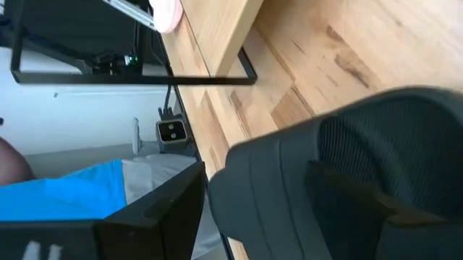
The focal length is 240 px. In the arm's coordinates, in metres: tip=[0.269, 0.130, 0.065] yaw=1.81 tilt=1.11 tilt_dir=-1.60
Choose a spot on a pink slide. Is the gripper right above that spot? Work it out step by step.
Pink slide: pixel (168, 17)
Going straight down, the gripper lands at: (292, 165)
Error right in the picture ≈ -0.335 m
Error up in the picture ≈ 0.174 m
Picture right, in the arm's axes = (cos(yaw), sin(yaw)) = (cos(1.81), sin(1.81)) = (-0.237, 0.972)
Picture up, in the arm's axes = (-sin(yaw), cos(yaw)) = (-0.972, -0.237)
Move = error right * picture right + error up * picture up = -0.335 * (-0.237, 0.972) + 0.174 * (-0.972, -0.237) = (-0.090, -0.367) m
New position = tip + move = (0.269, 0.130) + (-0.090, -0.367) = (0.179, -0.237) m
Distance to move = sqrt((-0.090)^2 + (-0.367)^2) = 0.378 m
Lined up (within 0.02 m)? 0.378 >= 0.02, so no
